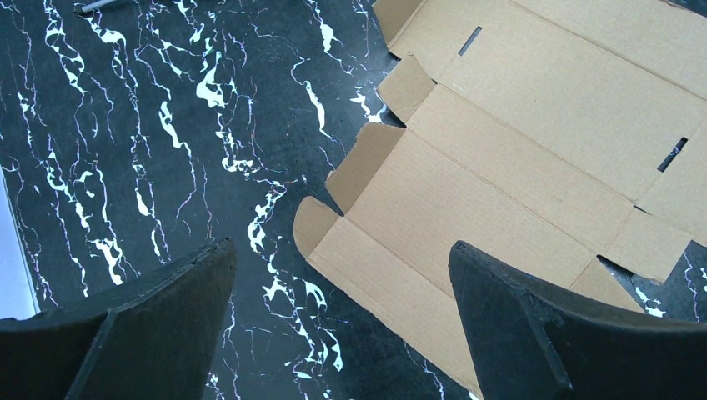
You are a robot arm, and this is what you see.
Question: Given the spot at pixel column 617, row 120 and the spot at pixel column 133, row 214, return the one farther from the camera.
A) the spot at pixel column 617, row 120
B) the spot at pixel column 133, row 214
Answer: B

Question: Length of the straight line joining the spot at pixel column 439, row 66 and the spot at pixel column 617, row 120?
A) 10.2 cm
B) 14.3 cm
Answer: B

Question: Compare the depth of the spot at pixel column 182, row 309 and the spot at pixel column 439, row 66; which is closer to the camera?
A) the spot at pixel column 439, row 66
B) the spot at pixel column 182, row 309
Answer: B

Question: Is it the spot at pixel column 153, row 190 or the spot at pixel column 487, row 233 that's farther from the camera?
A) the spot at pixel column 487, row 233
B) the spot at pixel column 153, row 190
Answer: B

